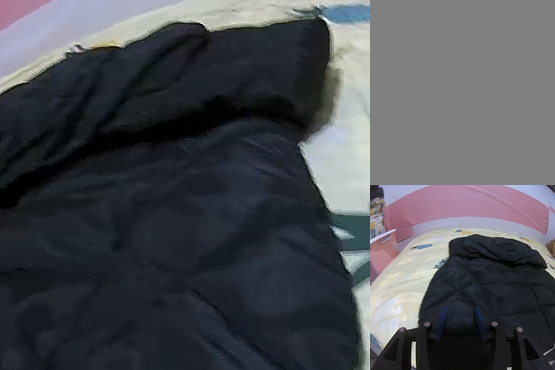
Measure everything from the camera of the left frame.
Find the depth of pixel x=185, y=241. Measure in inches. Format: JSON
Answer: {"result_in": 7.0}
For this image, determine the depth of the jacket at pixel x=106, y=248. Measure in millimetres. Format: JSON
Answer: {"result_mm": 209}
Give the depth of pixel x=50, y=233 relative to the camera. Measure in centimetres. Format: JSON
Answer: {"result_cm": 23.2}
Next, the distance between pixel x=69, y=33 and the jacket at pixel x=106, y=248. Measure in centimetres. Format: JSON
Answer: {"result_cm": 89.4}
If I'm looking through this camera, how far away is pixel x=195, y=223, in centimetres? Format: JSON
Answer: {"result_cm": 18.8}
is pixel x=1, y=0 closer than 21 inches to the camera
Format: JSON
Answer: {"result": false}
